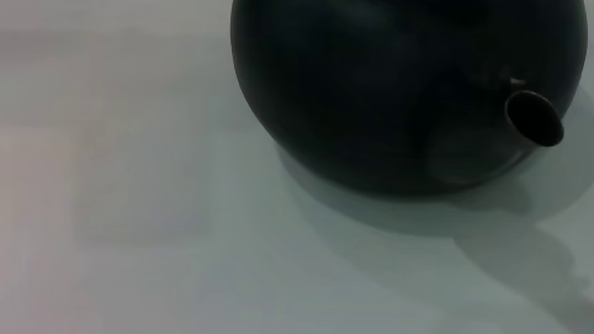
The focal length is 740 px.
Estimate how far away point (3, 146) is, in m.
0.289
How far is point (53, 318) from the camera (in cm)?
23.9
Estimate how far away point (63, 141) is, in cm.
29.2
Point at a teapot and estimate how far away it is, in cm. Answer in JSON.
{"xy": [409, 35], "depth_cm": 21.7}
